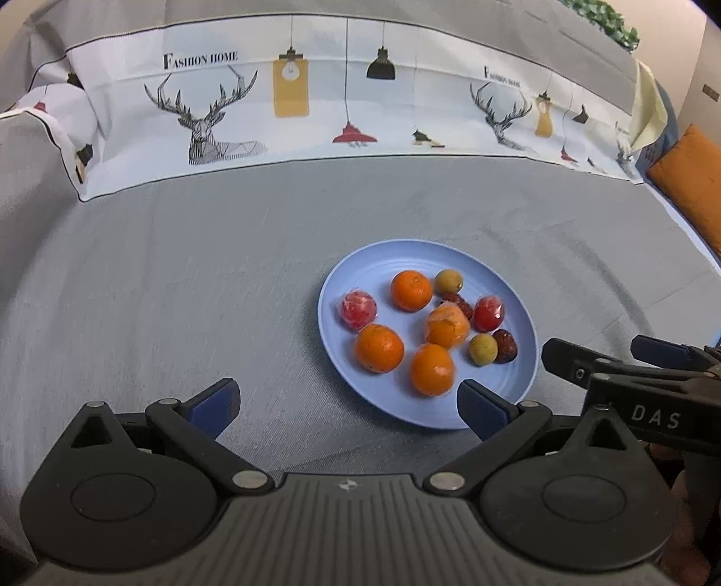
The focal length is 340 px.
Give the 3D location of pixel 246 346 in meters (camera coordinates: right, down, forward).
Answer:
(-0.085, 0.037, 0.263)

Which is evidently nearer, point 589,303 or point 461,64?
point 589,303

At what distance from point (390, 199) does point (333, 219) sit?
93 mm

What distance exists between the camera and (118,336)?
24.4 centimetres

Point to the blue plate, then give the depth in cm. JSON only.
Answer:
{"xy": [361, 271], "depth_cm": 31.7}

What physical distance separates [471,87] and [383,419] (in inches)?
26.25

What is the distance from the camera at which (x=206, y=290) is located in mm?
294

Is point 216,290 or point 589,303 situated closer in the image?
point 216,290

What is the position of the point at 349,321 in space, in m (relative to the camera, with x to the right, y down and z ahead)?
(-0.001, 0.016, 0.274)

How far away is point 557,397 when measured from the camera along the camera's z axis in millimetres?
262

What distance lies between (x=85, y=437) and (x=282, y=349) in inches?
7.94

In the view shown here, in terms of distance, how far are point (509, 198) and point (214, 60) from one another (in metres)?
0.537

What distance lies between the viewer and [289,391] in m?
0.243

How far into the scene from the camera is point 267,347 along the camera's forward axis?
0.870 ft

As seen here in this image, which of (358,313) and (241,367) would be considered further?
(358,313)

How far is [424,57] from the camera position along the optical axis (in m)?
0.508

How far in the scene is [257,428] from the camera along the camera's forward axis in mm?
221

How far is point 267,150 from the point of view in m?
0.474
